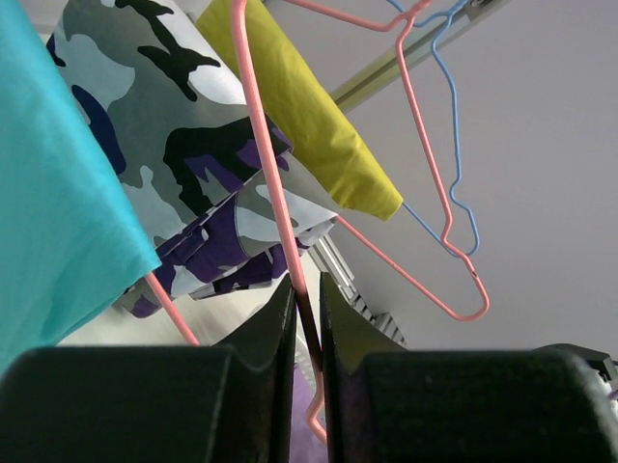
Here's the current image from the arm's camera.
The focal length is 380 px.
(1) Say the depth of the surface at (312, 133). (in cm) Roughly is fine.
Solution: about 42 centimetres
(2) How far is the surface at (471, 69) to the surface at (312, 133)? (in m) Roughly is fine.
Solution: about 0.35 metres
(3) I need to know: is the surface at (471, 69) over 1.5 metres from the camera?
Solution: no
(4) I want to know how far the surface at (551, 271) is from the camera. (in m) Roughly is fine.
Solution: about 0.67 metres
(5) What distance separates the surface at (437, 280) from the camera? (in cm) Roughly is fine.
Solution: about 79 centimetres
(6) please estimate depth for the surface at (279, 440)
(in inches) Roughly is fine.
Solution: about 3 inches
